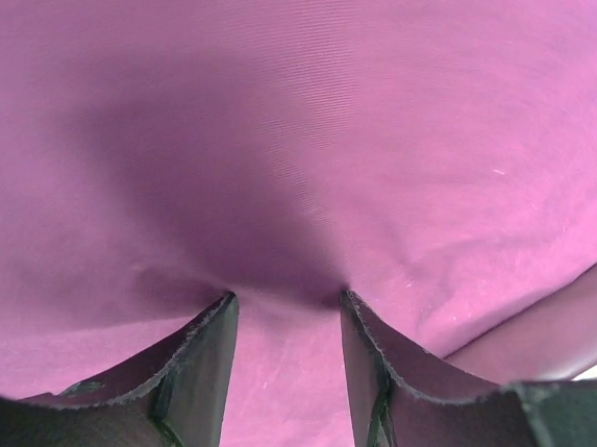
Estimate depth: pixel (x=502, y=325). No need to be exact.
Roughly 21 centimetres
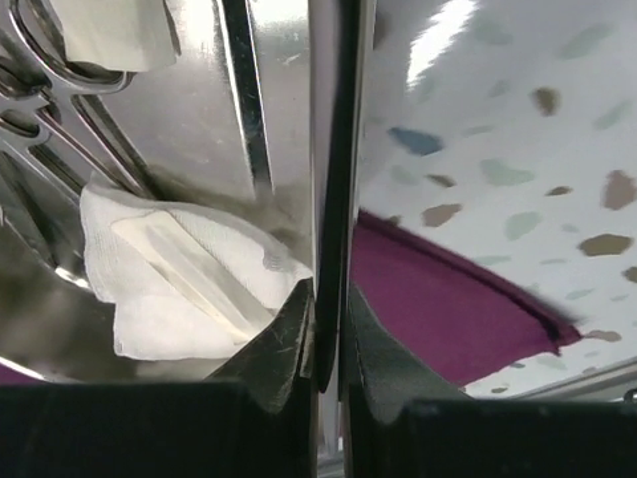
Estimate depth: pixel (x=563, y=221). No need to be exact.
Roughly 22 centimetres
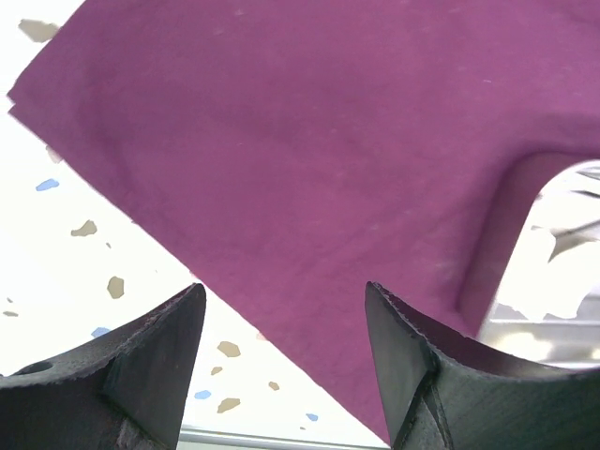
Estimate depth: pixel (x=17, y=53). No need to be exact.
Roughly 19 centimetres
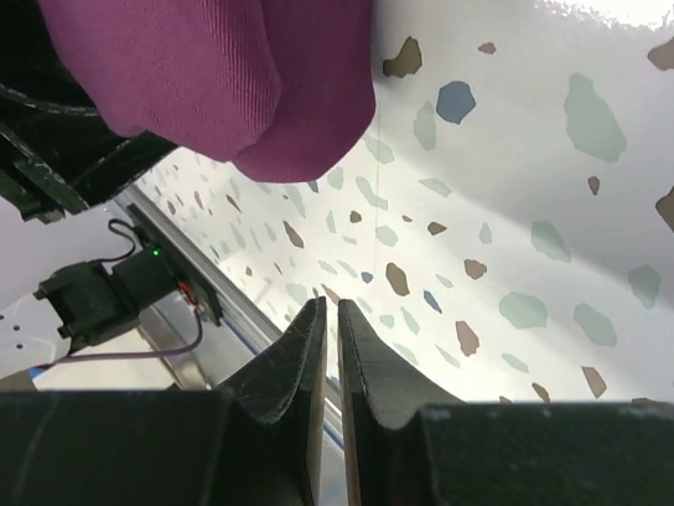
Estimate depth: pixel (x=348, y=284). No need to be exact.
Roughly 27 centimetres
